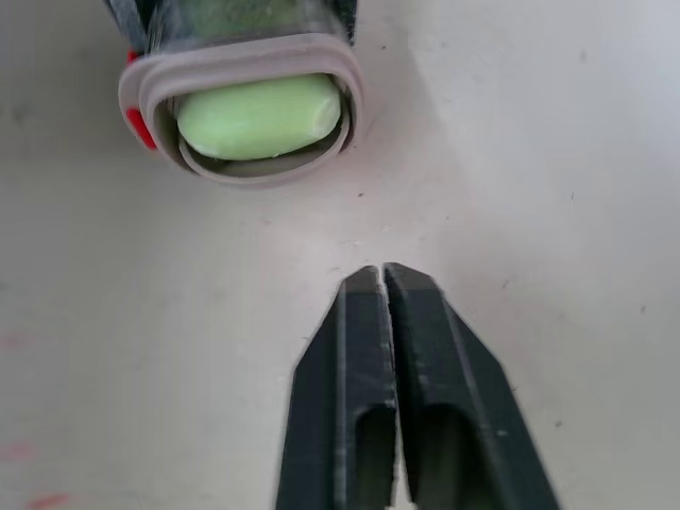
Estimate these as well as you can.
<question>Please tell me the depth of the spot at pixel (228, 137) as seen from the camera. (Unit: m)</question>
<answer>The spot at pixel (228, 137) sits about 0.109 m away.</answer>
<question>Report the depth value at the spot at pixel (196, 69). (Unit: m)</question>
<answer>I'd say 0.105 m.</answer>
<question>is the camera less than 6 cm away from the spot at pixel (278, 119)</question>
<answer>No.</answer>
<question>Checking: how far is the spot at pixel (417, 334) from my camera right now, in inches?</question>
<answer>I'd say 2.6 in.</answer>
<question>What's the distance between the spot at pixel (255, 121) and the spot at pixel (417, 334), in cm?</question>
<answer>Roughly 7.2 cm in a straight line.</answer>
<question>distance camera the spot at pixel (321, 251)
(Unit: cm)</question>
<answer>It's about 15.1 cm away.</answer>
